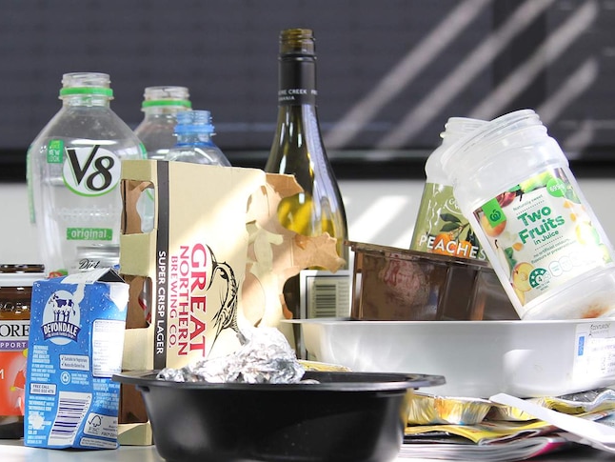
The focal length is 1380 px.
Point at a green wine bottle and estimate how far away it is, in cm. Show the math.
Pixel: (311, 177)
Endpoints: (291, 29), (306, 354)
Span in pixels = √((306 - 291)² + (354 - 29)²) = 325 px
True span ≈ 31.8 cm
Distance from the camera = focal length · true span / span in pixels = 1380 · 31.8 / 325 = 135.0 cm
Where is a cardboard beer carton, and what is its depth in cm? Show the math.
Pixel: (204, 261)
Endpoints: (122, 421), (255, 170)
Span in pixels = √((255 - 122)² + (421 - 170)²) = 284 px
True span ≈ 22.5 cm
Distance from the camera = focal length · true span / span in pixels = 1380 · 22.5 / 284 = 109.3 cm
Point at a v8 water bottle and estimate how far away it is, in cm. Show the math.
Pixel: (80, 173)
Endpoints: (65, 272), (93, 72)
Span in pixels = √((93 - 65)² + (272 - 72)²) = 202 px
True span ≈ 18.1 cm
Distance from the camera = focal length · true span / span in pixels = 1380 · 18.1 / 202 = 123.7 cm
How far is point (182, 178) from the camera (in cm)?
108.2
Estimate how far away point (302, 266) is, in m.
1.254
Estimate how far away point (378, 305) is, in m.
1.155
